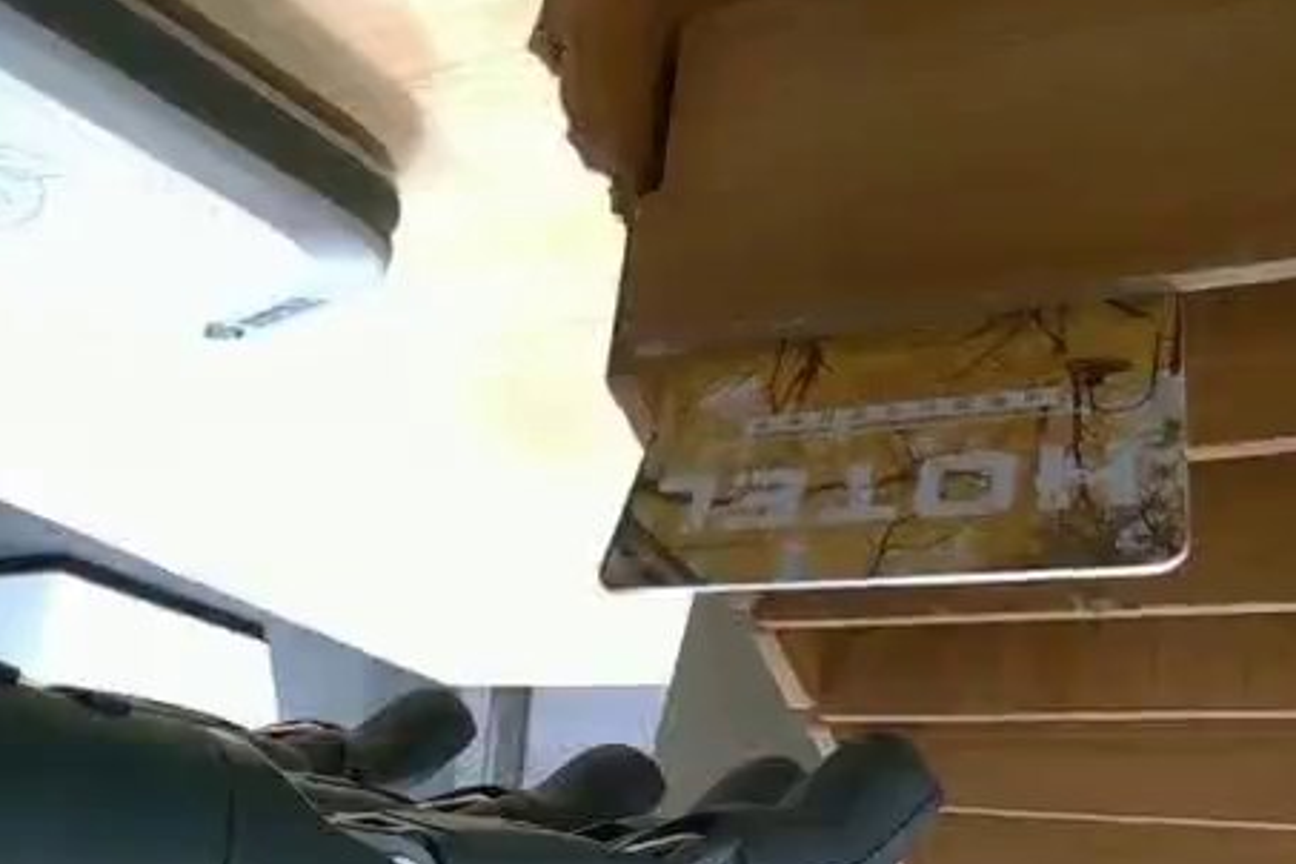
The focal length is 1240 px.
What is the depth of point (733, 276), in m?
0.145
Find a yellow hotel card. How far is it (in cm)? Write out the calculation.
Pixel: (908, 444)
Opposite edges: (645, 457), (1182, 431)
Size in pixels = sqrt((1182 - 645)**2 + (457 - 431)**2) = 538 px
True size ~ 5.3 cm
Distance from the camera = focal length * true size / size in pixels = 1240 * 5.3 / 538 = 12.2 cm
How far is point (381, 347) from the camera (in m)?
0.331
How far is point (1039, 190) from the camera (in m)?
0.131
